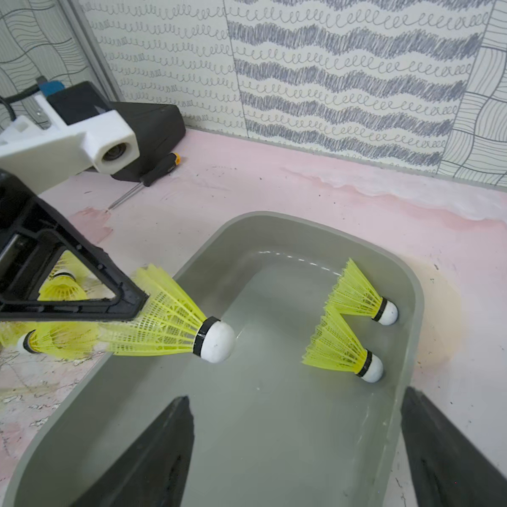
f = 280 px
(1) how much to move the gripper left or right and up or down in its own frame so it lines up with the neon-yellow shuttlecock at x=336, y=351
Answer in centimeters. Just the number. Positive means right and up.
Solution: (3.9, -11.9)
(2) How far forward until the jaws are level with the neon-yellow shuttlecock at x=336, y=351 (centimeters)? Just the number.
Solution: 14.3
